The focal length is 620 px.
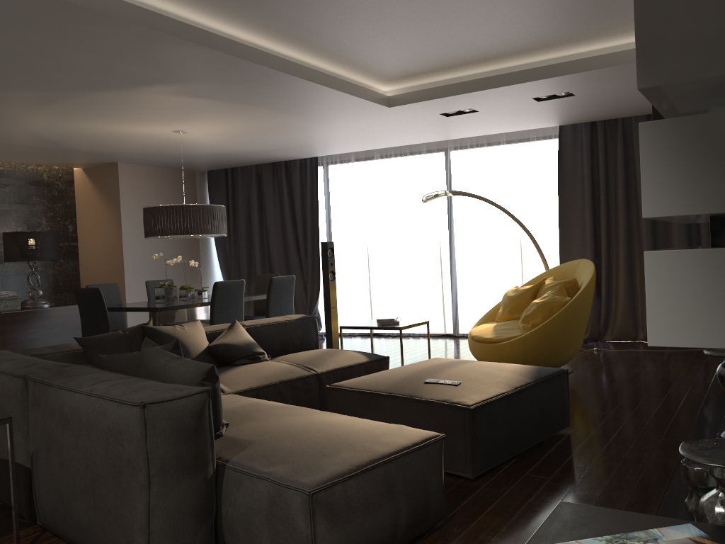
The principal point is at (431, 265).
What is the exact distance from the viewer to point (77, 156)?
24.9 feet

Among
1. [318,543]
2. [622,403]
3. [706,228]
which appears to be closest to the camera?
[318,543]

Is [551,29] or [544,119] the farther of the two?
[544,119]

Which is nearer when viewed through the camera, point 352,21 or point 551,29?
point 352,21

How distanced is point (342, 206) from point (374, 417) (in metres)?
5.80

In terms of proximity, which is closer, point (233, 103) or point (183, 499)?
point (183, 499)

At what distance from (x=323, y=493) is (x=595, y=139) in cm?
595

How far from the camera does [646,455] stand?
10.9 feet

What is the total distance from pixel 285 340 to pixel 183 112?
2393 millimetres

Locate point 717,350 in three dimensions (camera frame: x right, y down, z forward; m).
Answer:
(1.41, 0.42, 3.06)

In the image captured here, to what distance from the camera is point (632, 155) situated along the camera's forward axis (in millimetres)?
6981

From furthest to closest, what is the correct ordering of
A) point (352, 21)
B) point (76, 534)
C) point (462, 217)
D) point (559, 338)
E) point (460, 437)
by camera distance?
point (462, 217) > point (559, 338) > point (352, 21) > point (460, 437) > point (76, 534)

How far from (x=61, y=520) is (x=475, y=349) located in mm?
3645

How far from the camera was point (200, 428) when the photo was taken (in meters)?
2.22

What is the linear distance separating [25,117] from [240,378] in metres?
3.60

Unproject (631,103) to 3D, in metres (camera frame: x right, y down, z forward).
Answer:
(1.96, -1.59, 6.10)

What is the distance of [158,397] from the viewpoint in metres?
2.15

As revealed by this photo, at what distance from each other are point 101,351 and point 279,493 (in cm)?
213

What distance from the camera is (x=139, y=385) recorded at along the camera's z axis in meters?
2.30

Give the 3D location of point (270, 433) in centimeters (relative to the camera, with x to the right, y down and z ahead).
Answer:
(-66, 69, 256)

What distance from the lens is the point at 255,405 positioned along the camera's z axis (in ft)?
10.1

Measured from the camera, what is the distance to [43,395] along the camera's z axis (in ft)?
8.54

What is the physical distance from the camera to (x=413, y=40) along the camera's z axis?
179 inches
